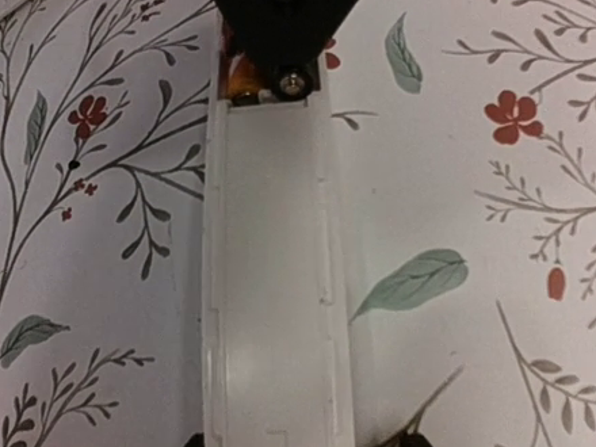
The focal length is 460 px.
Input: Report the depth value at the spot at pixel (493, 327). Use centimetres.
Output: 10.4 cm
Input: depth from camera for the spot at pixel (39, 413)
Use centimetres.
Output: 10.8 cm
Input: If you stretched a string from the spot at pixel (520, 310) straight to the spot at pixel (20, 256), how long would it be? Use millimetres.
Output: 141 mm
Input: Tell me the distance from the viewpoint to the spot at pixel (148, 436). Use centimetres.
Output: 10.4 cm
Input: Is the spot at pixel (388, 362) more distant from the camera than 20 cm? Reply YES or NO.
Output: NO
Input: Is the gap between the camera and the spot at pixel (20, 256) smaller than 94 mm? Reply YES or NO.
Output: NO
